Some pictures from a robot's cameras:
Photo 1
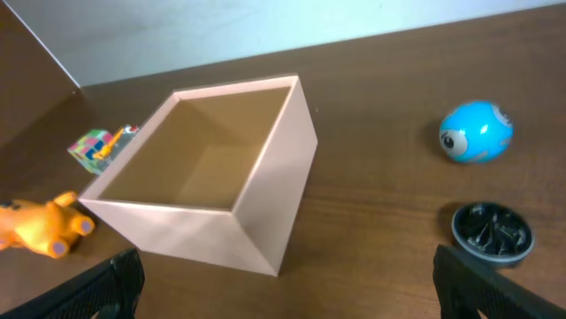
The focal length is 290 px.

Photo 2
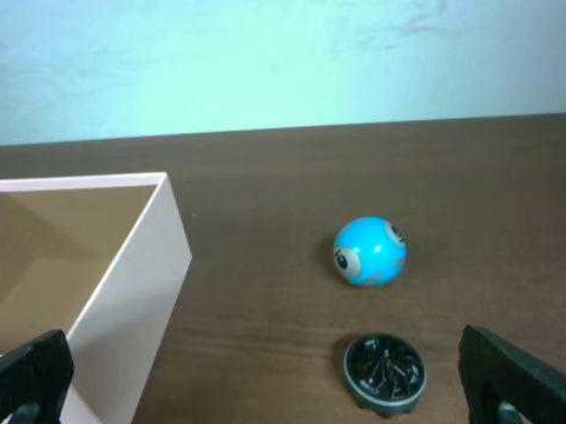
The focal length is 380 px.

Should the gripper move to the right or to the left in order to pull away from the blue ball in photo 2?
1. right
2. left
2
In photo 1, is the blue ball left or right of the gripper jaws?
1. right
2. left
1
